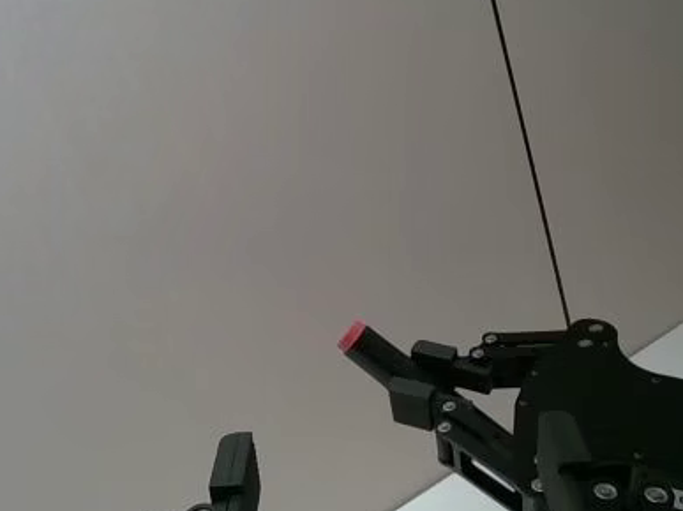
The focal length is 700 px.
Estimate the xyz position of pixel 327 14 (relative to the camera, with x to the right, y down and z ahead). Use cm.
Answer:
(-0.9, -16.0, 45.4)

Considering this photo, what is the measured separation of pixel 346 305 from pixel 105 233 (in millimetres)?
172

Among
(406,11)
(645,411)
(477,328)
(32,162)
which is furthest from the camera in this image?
(477,328)

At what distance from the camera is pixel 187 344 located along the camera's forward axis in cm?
45.5

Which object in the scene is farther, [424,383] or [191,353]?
[191,353]

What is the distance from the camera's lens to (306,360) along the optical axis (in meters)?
0.493

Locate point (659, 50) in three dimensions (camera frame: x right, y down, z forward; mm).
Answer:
(275, -178, 581)

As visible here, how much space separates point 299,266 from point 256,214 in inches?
1.90

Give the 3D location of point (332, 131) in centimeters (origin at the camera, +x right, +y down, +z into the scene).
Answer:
(-0.6, -8.5, 47.1)

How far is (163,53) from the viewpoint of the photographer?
1.365 ft

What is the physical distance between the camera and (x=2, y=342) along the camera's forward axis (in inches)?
16.03

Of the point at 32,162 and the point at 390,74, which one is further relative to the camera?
the point at 390,74

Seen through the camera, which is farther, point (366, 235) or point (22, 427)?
point (366, 235)

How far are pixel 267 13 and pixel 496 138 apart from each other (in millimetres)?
200

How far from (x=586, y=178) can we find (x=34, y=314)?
428 mm

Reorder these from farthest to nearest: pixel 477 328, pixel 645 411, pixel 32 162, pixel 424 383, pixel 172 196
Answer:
1. pixel 477 328
2. pixel 172 196
3. pixel 32 162
4. pixel 424 383
5. pixel 645 411

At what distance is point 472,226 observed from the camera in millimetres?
533

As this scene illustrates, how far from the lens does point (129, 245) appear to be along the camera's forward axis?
16.87 inches

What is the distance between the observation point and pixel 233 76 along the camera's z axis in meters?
0.436

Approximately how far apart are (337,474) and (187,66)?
0.308 metres

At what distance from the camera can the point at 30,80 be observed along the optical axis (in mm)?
389

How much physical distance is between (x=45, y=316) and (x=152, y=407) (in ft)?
0.294

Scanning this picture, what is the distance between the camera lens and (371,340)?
27.3 centimetres
